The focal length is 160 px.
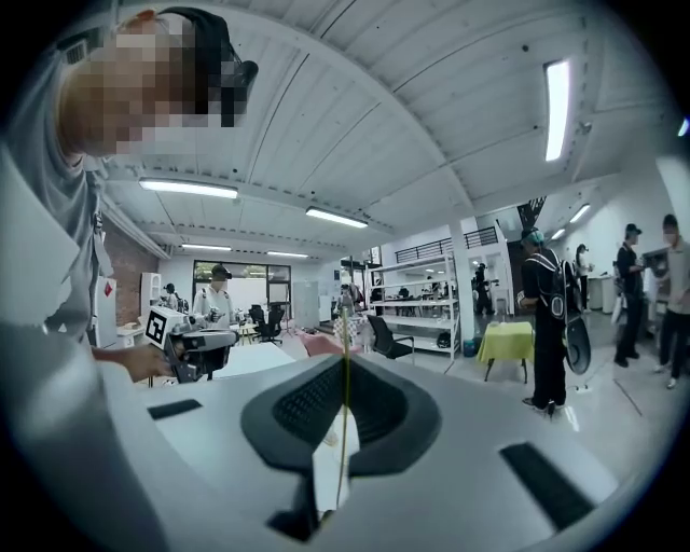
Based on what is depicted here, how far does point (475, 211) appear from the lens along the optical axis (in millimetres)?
2442

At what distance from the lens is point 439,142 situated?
135.9 cm

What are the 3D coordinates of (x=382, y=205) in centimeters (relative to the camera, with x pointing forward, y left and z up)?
(277.5, -64.4, 121.3)

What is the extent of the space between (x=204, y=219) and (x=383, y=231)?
380.6 centimetres

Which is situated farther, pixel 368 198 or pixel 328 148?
pixel 368 198

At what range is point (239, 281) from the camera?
463.9 cm

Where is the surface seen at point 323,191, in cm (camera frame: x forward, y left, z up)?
(229.6, 33.6, 122.7)

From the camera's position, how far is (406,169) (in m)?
1.865

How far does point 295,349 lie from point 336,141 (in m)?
3.987

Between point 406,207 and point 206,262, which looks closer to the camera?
point 406,207

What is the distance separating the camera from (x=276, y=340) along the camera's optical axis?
397.0 centimetres

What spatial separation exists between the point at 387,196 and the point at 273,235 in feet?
9.559

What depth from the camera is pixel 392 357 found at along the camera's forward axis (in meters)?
1.882

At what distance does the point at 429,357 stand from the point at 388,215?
2.801 m

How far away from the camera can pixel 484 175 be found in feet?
5.772

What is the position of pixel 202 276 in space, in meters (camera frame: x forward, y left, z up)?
(4.104, 4.475, -0.115)

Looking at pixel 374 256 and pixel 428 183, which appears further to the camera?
pixel 374 256

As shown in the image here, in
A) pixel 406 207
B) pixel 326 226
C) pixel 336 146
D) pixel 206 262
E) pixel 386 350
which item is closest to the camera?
pixel 336 146

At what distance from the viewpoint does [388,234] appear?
3.732m

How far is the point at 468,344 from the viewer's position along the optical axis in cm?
223.6

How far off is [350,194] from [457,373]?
3076 mm

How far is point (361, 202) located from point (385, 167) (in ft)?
2.779

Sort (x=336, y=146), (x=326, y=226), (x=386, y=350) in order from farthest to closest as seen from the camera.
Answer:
(x=326, y=226), (x=386, y=350), (x=336, y=146)
